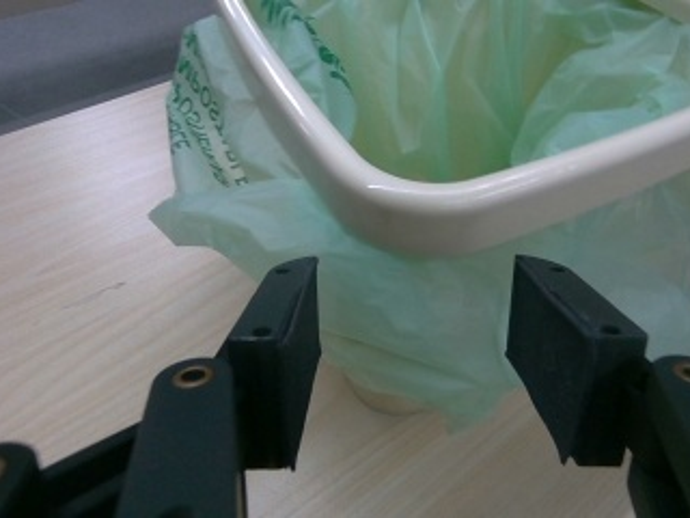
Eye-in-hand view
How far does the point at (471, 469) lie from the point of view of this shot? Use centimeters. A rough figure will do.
Roughly 21 centimeters
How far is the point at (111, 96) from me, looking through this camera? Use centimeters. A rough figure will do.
Roughly 164 centimeters
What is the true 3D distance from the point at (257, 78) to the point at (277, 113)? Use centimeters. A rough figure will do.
Roughly 2 centimeters
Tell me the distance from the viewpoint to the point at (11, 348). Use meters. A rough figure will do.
Roughly 0.27 meters
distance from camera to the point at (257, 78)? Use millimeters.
Roughly 154 millimeters
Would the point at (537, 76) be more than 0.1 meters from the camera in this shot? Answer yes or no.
Yes
